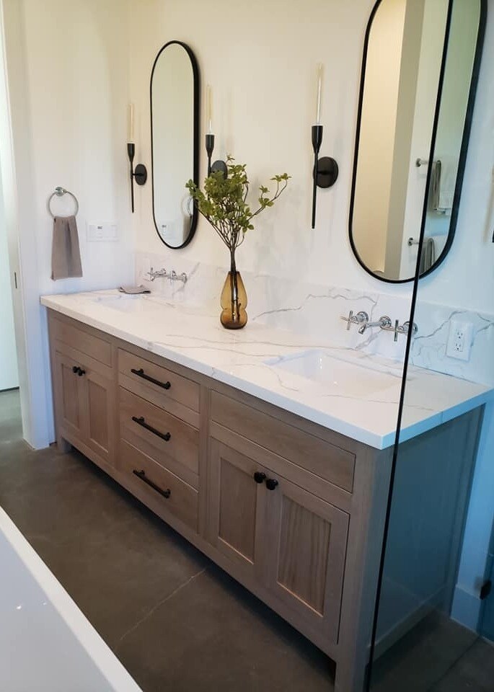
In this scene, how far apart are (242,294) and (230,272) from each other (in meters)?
0.10

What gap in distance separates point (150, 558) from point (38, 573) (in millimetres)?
825

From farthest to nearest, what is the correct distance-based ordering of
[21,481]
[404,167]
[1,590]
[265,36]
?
[21,481], [265,36], [404,167], [1,590]

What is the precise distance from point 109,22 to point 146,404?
6.77 ft

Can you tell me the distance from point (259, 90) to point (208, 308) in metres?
1.03

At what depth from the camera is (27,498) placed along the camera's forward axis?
8.33ft

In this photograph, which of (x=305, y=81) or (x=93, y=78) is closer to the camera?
(x=305, y=81)

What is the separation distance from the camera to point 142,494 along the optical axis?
2355mm

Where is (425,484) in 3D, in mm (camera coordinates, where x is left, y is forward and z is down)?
(-538, 1597, 417)

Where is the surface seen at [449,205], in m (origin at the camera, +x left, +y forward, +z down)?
(-0.64, 1.67, -0.44)

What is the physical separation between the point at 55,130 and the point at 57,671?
245cm

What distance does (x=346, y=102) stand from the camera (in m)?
1.92

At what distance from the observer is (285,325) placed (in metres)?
2.31

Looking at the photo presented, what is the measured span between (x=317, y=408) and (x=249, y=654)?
35.2 inches

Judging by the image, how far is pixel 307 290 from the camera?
86.4 inches

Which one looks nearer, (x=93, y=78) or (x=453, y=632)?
(x=453, y=632)

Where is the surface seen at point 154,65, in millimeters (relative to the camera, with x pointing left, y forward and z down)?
(480, 2748, -1459)

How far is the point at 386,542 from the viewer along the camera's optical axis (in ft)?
4.89

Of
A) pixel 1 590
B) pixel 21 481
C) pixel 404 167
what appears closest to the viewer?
pixel 1 590

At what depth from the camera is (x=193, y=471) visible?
2.01m

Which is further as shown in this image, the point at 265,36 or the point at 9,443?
the point at 9,443

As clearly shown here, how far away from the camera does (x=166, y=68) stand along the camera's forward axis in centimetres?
268

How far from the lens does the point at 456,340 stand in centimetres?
173
